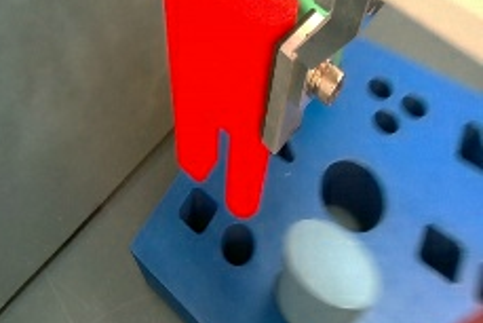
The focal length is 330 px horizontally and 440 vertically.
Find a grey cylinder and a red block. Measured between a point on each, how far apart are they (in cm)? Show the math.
Grey cylinder: pixel (327, 277), depth ≈ 15.1 cm
Red block: pixel (226, 17), depth ≈ 11.1 cm
Difference across the image ≈ 9.2 cm
Depth difference = 15.1 - 11.1 = 4.0 cm
Distance = √(difference across the image² + depth difference²) = √(9.2² + 4.0²) = 10.0 cm
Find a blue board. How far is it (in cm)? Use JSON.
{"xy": [399, 153], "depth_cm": 23.5}
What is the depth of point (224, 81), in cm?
12.8
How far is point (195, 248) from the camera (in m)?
0.22
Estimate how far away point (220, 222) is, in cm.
22.3
